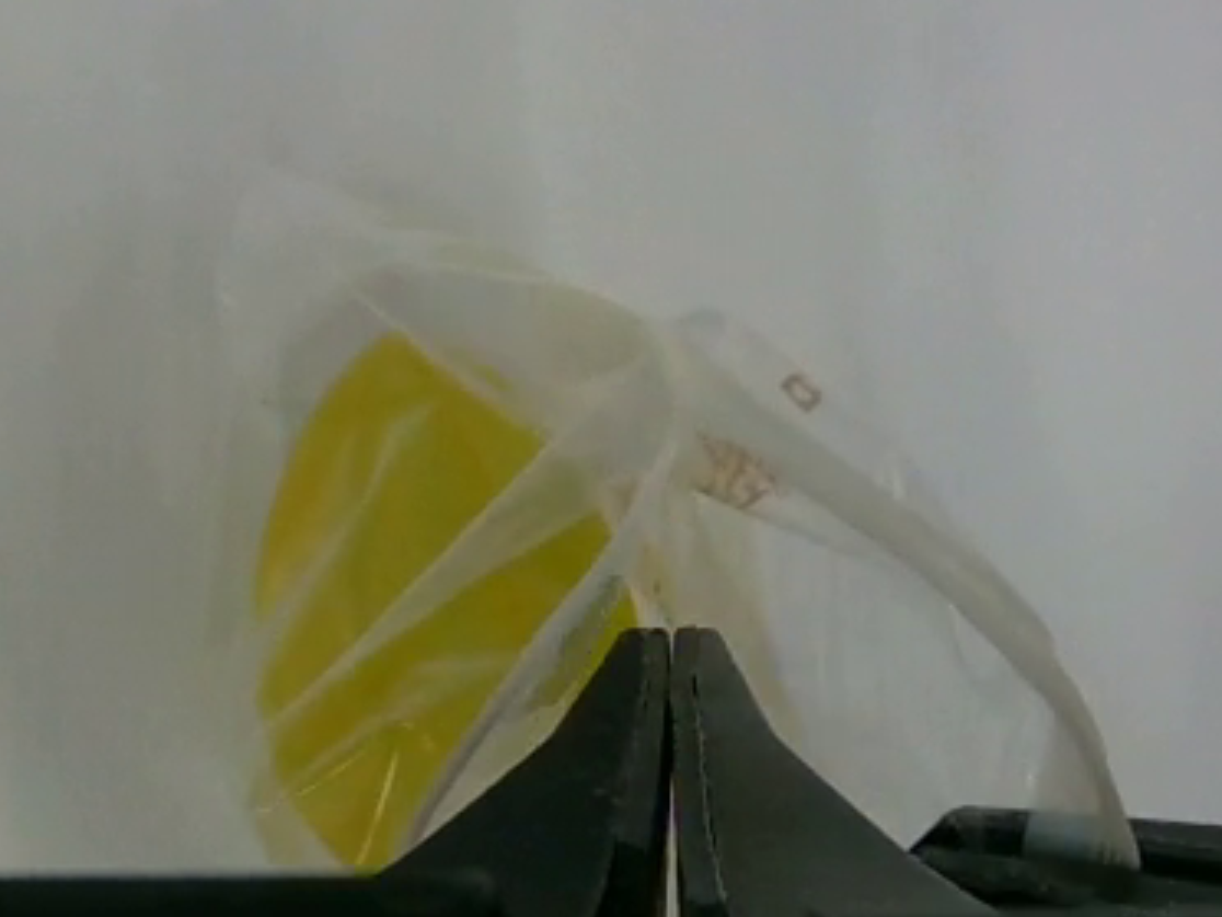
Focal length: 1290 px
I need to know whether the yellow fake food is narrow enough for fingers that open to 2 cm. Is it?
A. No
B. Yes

A.

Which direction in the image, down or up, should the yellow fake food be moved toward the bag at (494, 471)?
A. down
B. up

B.

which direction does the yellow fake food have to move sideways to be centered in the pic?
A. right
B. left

A.

